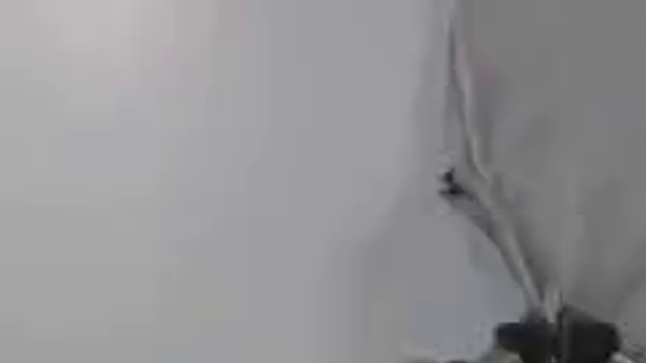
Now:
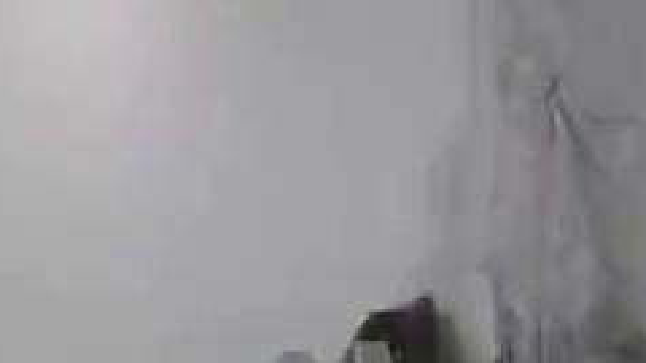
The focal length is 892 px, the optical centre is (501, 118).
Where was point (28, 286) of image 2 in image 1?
[124, 134]
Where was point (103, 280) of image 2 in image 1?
[170, 128]
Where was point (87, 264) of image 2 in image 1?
[159, 120]
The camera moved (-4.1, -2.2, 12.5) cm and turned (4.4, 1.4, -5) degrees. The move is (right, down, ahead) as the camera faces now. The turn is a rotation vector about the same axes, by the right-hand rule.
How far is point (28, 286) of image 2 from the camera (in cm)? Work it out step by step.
Same point in image 1: (124, 134)
Lens distortion: small
Corrected for the turn = (124, 134) rotated by (-4.4, -1.4, 5) degrees = (94, 169)
Shift in y = 169 − 286 = -117 px
Pixels from centre = 169 − 118 = 51 px
Depth = (focal length × move down − pixels from centre × move ahead) / shift = (892 × (-2.2) − 51 × 12.5) / (-117) = (-1962.4 − 637.5) / (-117) = -2599.9 / (-117) = 22.2 cm
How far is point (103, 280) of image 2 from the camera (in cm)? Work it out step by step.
Same point in image 1: (170, 128)
Lens distortion: small
Corrected for the turn = (170, 128) rotated by (-4.4, -1.4, 5) degrees = (141, 167)
Shift in y = 167 − 280 = -113 px
Pixels from centre = 167 − 118 = 49 px
Depth = (focal length × move down − pixels from centre × move ahead) / shift = (892 × (-2.2) − 49 × 12.5) / (-113) = (-1962.4 − 612.5) / (-113) = -2574.9 / (-113) = 22.8 cm
